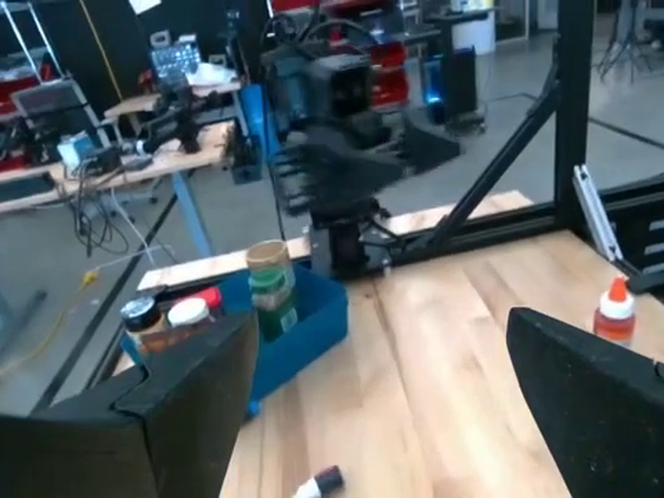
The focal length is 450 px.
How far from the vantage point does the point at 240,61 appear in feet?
12.375

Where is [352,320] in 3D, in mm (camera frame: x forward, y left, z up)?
(626, -28, -100)

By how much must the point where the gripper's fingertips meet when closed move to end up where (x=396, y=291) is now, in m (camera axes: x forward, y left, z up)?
(0.556, -0.083, -0.043)

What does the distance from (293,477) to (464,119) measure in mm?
3997

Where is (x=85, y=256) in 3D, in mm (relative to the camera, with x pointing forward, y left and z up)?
(3234, 1763, -55)

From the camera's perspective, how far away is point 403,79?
4092mm

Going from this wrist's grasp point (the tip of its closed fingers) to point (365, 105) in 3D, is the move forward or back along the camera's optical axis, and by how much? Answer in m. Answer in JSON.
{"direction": "forward", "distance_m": 0.303}

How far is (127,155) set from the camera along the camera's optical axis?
2.054m

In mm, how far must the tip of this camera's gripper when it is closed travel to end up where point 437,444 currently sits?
373

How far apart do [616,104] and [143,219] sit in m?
4.145

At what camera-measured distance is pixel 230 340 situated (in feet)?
0.287

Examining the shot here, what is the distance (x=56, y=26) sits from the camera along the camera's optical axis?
3.826 m

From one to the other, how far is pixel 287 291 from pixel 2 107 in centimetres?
460.9

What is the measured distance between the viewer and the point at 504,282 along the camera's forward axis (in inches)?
24.79

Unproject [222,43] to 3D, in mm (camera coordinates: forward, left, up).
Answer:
(3975, 968, 1811)

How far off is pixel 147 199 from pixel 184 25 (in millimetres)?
1556

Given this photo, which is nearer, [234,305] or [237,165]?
[234,305]

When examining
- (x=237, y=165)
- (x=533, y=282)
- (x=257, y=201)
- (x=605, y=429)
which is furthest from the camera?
(x=257, y=201)

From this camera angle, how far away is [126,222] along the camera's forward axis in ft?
11.043

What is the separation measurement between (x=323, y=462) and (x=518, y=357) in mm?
388

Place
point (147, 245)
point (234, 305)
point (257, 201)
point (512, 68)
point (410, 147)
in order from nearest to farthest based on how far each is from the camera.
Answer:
point (410, 147) → point (234, 305) → point (147, 245) → point (257, 201) → point (512, 68)

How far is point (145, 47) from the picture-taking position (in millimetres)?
3941

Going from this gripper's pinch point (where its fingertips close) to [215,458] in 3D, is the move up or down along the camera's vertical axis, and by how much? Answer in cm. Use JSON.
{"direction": "down", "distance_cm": 1.8}

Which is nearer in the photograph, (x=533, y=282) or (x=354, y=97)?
(x=354, y=97)

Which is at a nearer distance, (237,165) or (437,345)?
(437,345)

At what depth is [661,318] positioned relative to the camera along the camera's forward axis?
0.508m

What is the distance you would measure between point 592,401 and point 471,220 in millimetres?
724
